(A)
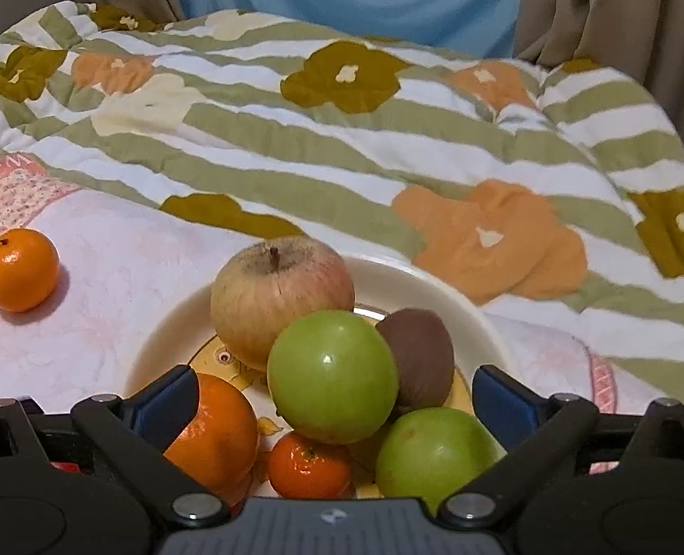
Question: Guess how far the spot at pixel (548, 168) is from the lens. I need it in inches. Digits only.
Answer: 26.2

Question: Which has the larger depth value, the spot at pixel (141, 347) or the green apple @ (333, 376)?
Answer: spot at pixel (141, 347)

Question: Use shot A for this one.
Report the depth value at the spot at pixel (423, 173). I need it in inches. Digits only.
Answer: 27.2

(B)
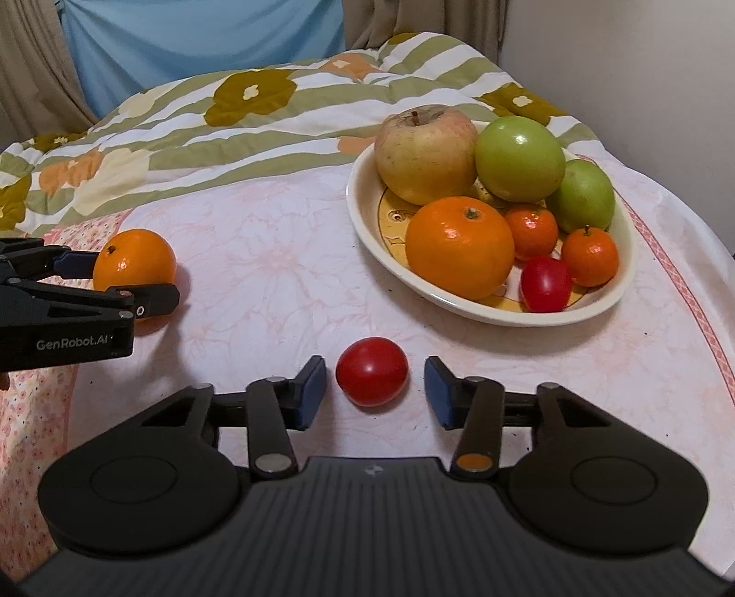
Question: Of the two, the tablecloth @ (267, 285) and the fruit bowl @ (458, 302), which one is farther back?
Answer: tablecloth

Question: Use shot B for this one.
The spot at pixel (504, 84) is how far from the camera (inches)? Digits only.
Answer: 30.5

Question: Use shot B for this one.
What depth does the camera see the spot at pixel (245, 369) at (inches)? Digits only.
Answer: 6.6

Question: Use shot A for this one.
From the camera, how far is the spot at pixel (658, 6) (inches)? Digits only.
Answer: 30.4

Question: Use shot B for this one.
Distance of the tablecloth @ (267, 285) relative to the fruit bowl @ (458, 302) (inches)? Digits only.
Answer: 4.5

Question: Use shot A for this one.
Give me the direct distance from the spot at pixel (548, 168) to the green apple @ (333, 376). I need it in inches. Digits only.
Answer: 24.7

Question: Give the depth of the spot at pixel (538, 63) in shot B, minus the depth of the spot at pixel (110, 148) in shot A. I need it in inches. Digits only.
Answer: 6.0

